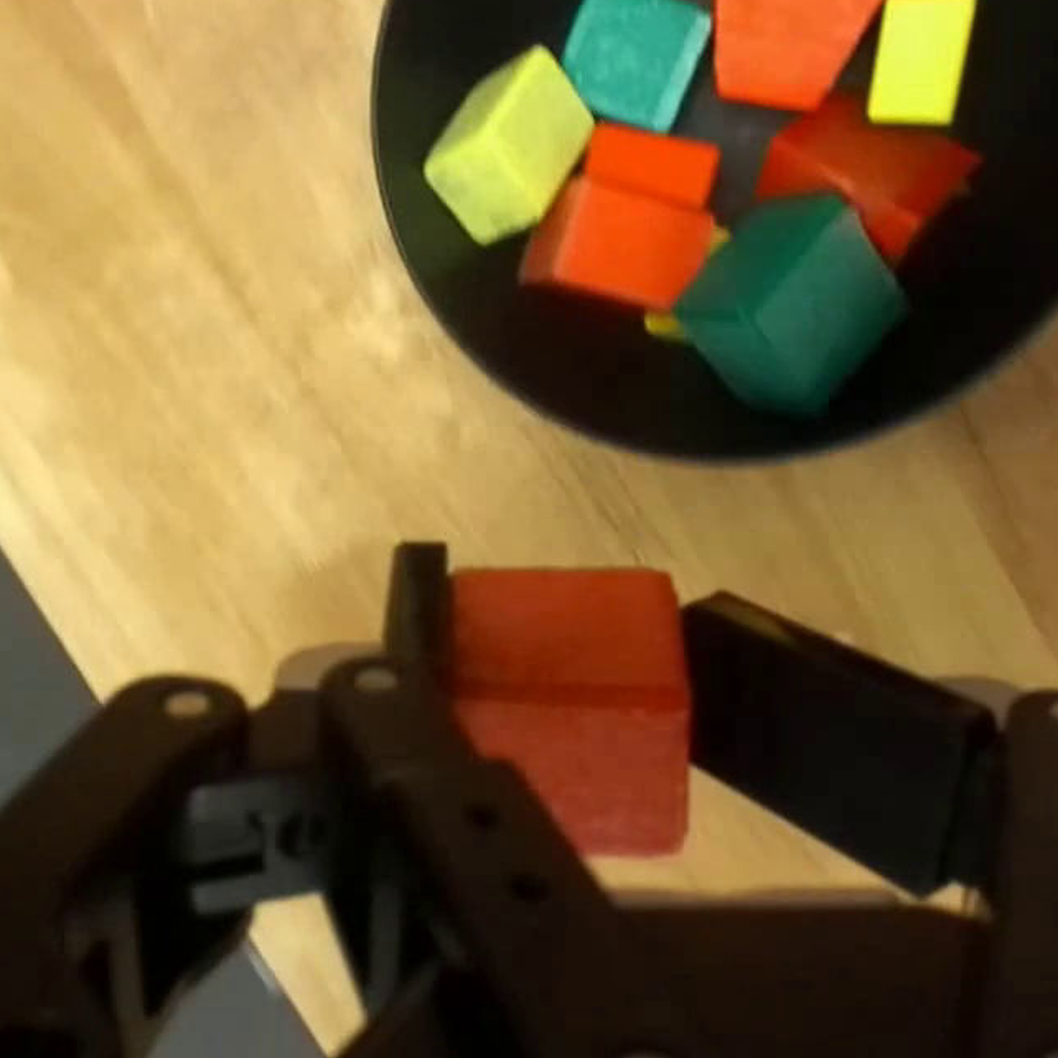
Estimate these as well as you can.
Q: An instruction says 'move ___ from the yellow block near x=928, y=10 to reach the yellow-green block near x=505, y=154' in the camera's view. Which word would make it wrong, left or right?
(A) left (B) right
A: B
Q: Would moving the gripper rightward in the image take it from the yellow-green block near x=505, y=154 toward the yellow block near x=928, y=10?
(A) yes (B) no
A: A
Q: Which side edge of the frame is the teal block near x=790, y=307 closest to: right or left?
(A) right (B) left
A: A
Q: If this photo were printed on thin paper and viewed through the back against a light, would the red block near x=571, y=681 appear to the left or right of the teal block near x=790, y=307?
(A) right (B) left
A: A
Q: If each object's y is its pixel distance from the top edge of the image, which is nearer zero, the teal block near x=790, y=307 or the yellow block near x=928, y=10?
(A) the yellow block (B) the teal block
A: A
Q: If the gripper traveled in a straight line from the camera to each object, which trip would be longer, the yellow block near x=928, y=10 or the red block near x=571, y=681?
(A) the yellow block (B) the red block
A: A
